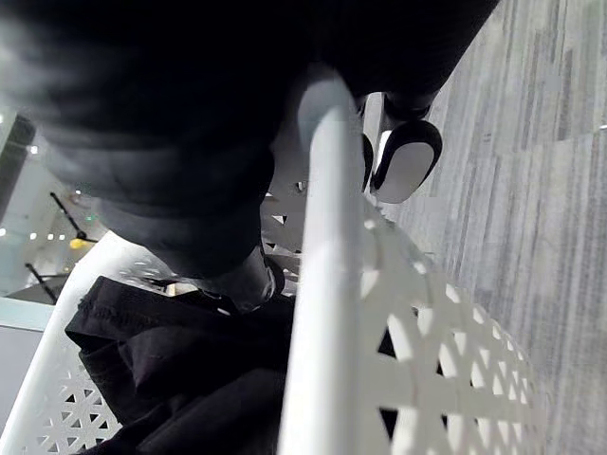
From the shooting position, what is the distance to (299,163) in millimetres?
73

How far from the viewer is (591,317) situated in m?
0.44

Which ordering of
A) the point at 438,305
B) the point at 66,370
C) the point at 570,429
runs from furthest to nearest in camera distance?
the point at 570,429 → the point at 66,370 → the point at 438,305

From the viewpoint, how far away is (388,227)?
0.243 ft

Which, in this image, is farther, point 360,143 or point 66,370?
point 66,370

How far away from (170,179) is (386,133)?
85mm

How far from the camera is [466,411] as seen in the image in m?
0.07

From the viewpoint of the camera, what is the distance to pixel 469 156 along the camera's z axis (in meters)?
0.73

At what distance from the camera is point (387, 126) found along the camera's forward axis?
0.347 ft

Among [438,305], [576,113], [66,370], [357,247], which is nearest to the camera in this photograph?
[357,247]

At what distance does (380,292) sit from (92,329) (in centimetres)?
13.3

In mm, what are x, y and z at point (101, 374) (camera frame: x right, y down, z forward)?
(-91, 63, 135)

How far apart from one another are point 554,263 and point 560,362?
0.16 meters

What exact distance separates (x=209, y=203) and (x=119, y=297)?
10.1 cm

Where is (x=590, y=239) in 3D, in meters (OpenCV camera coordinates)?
(0.485, 0.000, 0.471)

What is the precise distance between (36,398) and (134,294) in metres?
0.11

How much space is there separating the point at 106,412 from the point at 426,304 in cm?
21.7

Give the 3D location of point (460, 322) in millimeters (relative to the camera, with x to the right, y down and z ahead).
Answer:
(51, 26, 91)

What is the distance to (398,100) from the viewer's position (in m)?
0.09

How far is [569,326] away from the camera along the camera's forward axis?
0.47m

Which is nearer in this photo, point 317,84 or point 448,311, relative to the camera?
point 317,84

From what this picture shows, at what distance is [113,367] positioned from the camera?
0.13m

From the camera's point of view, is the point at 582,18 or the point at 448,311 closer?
the point at 448,311
